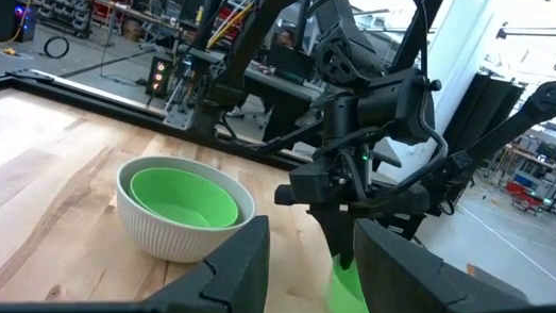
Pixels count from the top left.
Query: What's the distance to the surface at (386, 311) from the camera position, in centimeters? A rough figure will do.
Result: Approx. 8 cm.
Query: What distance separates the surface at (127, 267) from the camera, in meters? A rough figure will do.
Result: Approx. 0.34 m.
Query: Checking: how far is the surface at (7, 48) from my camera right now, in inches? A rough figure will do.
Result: Approx. 125 in.
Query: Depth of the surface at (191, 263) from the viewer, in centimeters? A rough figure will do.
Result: Approx. 36 cm.
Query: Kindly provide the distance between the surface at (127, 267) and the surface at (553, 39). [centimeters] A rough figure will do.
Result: Approx. 456 cm.
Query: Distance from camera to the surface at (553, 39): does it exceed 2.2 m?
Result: Yes.
